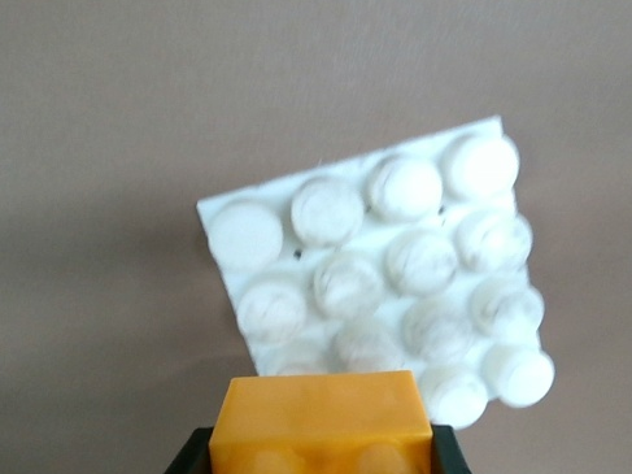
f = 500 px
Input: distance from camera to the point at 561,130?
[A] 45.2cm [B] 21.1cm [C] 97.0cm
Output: [B] 21.1cm
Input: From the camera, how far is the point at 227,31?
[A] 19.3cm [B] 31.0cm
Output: [A] 19.3cm
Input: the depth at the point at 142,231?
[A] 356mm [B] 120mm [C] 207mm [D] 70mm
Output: [C] 207mm
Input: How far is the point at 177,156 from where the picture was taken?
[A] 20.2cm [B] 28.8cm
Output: [A] 20.2cm
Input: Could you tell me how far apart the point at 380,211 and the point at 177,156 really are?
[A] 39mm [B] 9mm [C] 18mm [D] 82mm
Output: [D] 82mm
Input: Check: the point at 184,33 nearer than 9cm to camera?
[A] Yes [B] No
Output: [B] No
